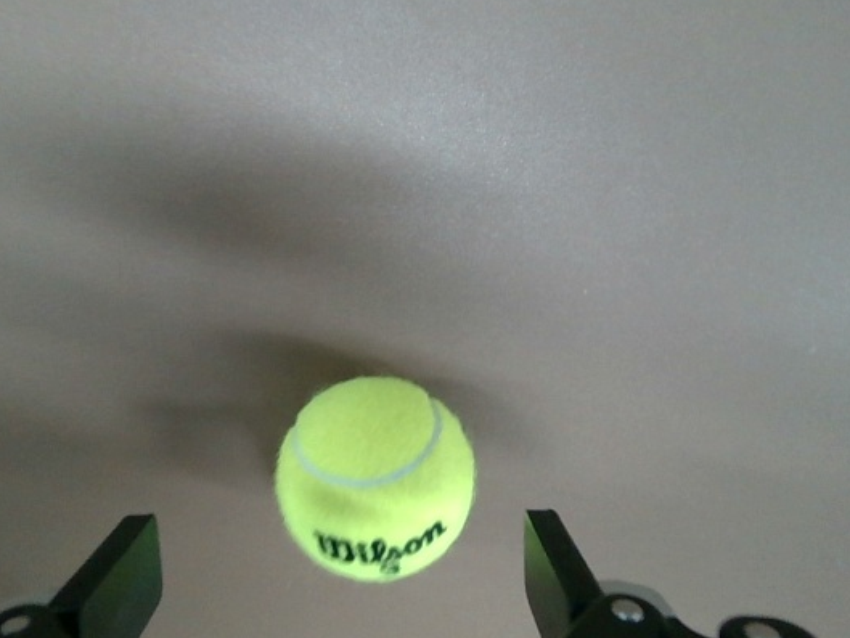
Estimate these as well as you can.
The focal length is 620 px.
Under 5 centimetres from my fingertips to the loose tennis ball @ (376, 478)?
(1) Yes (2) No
1
